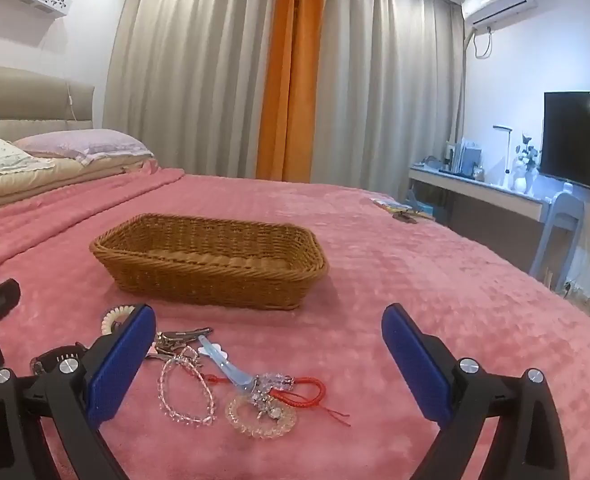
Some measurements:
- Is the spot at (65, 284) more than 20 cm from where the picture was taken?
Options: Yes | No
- Yes
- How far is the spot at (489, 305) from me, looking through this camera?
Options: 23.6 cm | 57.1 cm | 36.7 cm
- 36.7 cm
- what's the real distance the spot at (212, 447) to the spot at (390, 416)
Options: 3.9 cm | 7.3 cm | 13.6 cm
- 13.6 cm
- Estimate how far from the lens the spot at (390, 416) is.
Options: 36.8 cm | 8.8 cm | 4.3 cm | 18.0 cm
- 18.0 cm
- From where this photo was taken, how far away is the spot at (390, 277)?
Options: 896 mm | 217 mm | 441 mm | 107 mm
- 441 mm
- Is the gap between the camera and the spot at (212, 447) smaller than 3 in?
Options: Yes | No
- No
